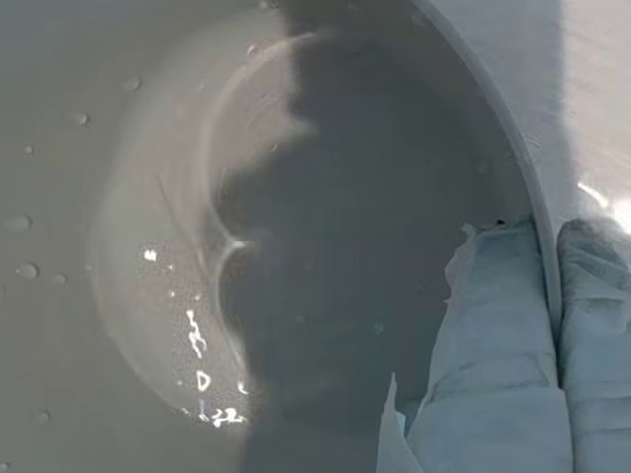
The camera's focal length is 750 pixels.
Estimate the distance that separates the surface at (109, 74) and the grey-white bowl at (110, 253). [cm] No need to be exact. roughly 4 centimeters
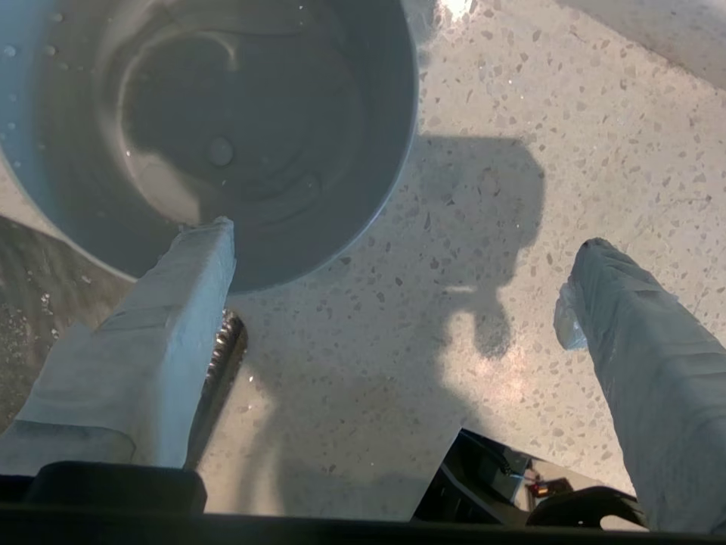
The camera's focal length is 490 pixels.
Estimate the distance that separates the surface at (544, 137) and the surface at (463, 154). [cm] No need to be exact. roughly 3 centimeters
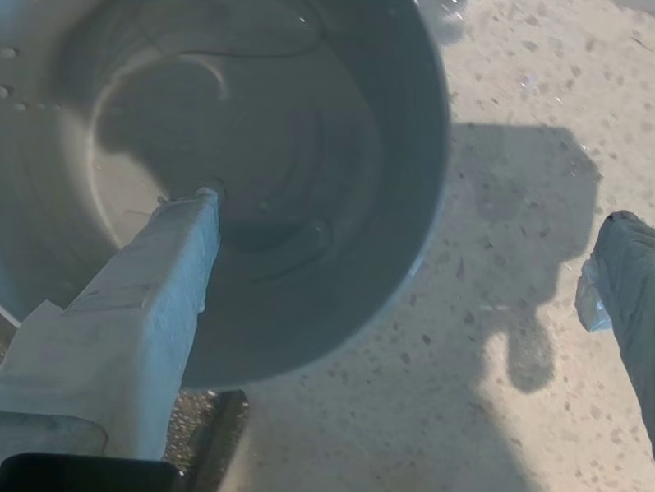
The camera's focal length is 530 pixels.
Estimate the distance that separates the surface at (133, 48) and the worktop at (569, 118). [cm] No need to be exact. roughly 14 centimeters
